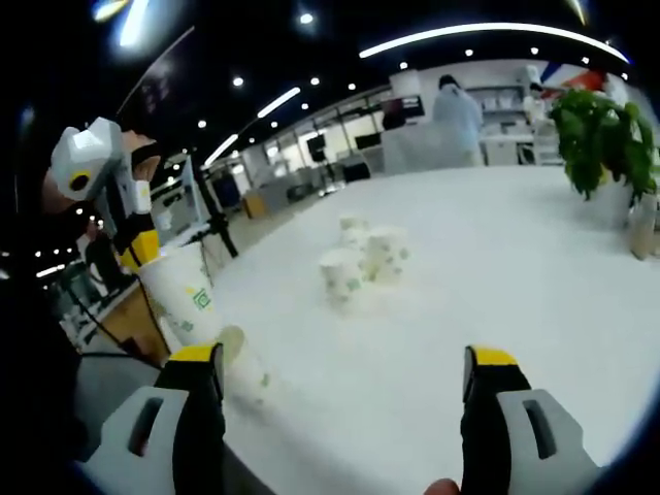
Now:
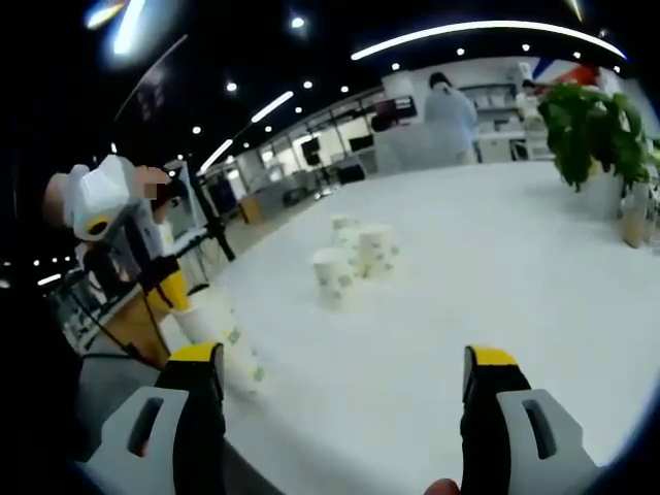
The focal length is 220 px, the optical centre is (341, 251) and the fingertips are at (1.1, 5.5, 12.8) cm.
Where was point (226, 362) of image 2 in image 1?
[227, 364]
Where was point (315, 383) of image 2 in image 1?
[321, 390]
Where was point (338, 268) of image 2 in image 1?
[347, 271]
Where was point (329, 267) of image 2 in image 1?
[337, 270]
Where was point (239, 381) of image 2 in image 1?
[245, 388]
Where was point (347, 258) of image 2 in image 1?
[356, 261]
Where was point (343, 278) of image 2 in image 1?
[352, 282]
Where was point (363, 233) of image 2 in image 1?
[373, 236]
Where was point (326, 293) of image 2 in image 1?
[333, 296]
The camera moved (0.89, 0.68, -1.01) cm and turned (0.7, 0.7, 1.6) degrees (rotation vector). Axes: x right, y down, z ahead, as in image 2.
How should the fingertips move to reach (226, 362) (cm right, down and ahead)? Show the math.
Same point in image 1: (227, 364)
Lens distortion: too large to triangulate
Depth by eye ≈ 17.3 cm
Right of the camera ≈ -11.2 cm
Down from the camera ≈ 10.9 cm
From the fingertips = (right, down, depth) - fingertips = (-11.2, 10.9, 17.3) - (1.1, 5.5, 12.8) = (-12.3, 5.4, 4.5) cm
If I closed now, would that point be between the fingertips? no
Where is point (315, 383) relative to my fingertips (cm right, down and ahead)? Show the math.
Same point in image 1: (321, 390)
Lens distortion: too large to triangulate
Depth by eye ≈ 21.2 cm
Right of the camera ≈ -2.9 cm
Down from the camera ≈ 14.7 cm
From the fingertips = (right, down, depth) - fingertips = (-2.9, 14.7, 21.2) - (1.1, 5.5, 12.8) = (-4.0, 9.2, 8.4) cm
If I closed now, would that point be between the fingertips? no
